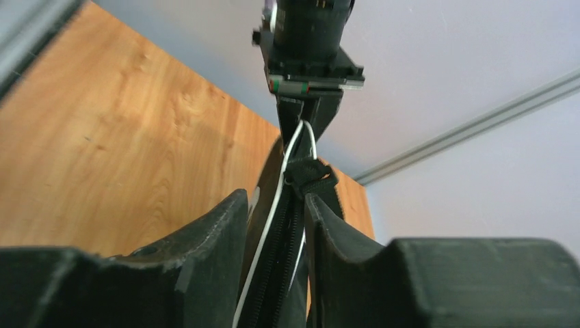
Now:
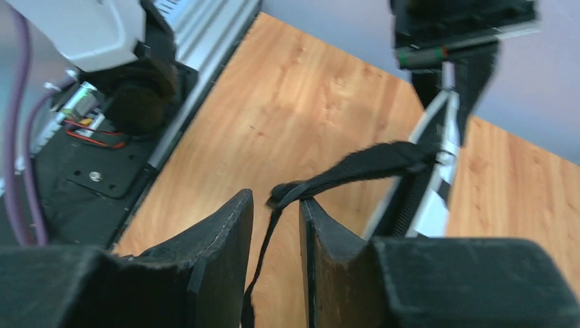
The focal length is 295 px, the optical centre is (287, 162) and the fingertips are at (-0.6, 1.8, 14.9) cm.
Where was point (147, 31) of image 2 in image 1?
out of view
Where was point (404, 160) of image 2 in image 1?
[317, 174]
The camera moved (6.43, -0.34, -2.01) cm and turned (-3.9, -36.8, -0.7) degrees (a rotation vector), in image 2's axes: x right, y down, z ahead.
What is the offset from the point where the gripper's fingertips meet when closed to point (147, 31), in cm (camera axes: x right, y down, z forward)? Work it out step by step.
Match in image 1: out of view, so can't triangulate
Estimated depth ≈ 24.5 cm
Right of the camera ≈ -11.8 cm
Down from the camera ≈ -11.0 cm
From the fingertips = (right, down, depth) − fingertips = (-11.8, -11.0, 24.5) − (-0.6, 1.8, 14.9) = (-11.2, -12.8, 9.6) cm
Is that point where the fingertips would close? no
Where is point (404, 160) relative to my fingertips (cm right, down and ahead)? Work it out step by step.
Match in image 1: (317, 174)
Lens distortion: small
With the camera's turn undone = (317, 174) rotated by (3.9, 36.8, 0.7) degrees = (558, 156)
Shift in x = 558 − 404 = 154 px
Pixels from centre = 558 − 287 = 271 px
Depth = (focal length × move right − pixels from centre × move ahead) ÷ shift = (295 × 6.43 − 271 × (-2.01)) ÷ 154 = (1896.85 − (-544.71)) ÷ 154 = 2441.56 ÷ 154 = 15.9 cm
Right of the camera = (x − centre x) × depth ÷ focal length = (404 − 287) × 15.9 ÷ 295 = 6.3 cm
Down from the camera = (y − centre y) × depth ÷ focal length = (160 − 162) × 15.9 ÷ 295 = -0.1 cm
From the fingertips = (right, down, depth) − fingertips = (6.3, -0.1, 15.9) − (-0.6, 1.8, 14.9) = (6.9, -1.9, 1.0) cm
Is that point where the fingertips would close? no
